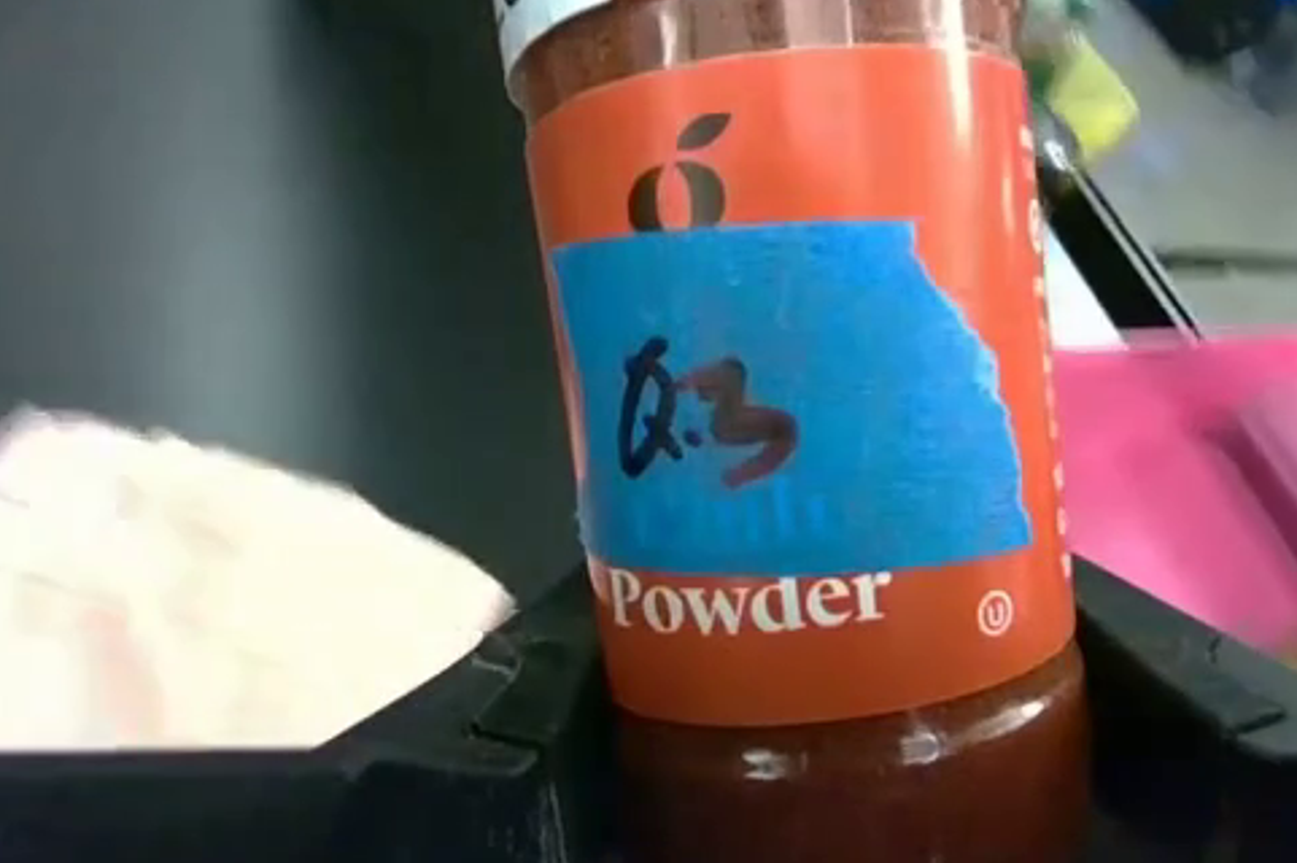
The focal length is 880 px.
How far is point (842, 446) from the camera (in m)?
0.064
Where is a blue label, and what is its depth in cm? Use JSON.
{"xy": [796, 424], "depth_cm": 6.4}
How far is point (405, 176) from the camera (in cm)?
35.3
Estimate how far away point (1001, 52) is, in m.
0.072
